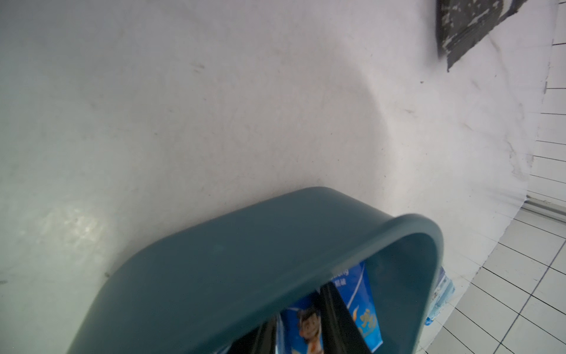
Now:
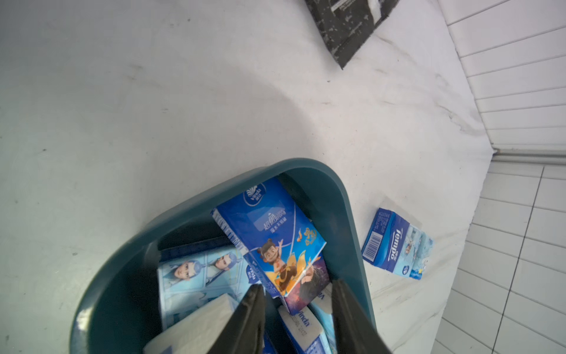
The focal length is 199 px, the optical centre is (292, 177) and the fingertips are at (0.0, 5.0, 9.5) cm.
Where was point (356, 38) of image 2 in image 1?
[476, 31]
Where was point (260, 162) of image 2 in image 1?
[313, 178]
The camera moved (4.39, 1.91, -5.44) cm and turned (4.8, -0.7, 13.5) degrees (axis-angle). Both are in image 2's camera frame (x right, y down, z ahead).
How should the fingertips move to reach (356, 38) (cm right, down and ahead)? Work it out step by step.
Same point in image 1: (476, 31)
Lens distortion: small
Without the rotation = (476, 31) rotated by (-4.8, 0.7, -13.5) degrees = (433, 18)
Parallax in x = 433 − 356 = 77 px
Pixels from centre = 433 − 292 = 141 px
Depth = (focal length × move right − pixels from centre × move ahead) ÷ parallax = (199 × 4.39 − 141 × (-5.44)) ÷ 77 = (873.61 − (-767.04)) ÷ 77 = 1640.65 ÷ 77 = 21.3 cm
Right of the camera ≈ 6.8 cm
Down from the camera ≈ -13.9 cm
From the fingertips = (right, down, depth) − fingertips = (6.8, -13.9, 21.3) − (0.0, 5.0, 9.5) = (6.8, -18.9, 11.8) cm
Is that point where the fingertips would close? no
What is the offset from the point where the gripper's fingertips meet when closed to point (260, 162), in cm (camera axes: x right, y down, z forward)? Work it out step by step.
Same point in image 1: (313, 178)
Lens distortion: small
Without the rotation = (313, 178) rotated by (-4.8, 0.7, -13.5) degrees = (317, 189)
Parallax in x = 317 − 260 = 57 px
Pixels from centre = 317 − 292 = 25 px
Depth = (focal length × move right − pixels from centre × move ahead) ÷ parallax = (199 × 4.39 − 25 × (-5.44)) ÷ 57 = (873.61 − (-136)) ÷ 57 = 1009.61 ÷ 57 = 17.7 cm
Right of the camera = (x − centre x) × depth ÷ focal length = (260 − 292) × 17.7 ÷ 199 = -2.8 cm
Down from the camera = (y − centre y) × depth ÷ focal length = (162 − 177) × 17.7 ÷ 199 = -1.3 cm
From the fingertips = (right, down, depth) − fingertips = (-2.8, -1.3, 17.7) − (0.0, 5.0, 9.5) = (-2.8, -6.3, 8.2) cm
Is that point where the fingertips would close? no
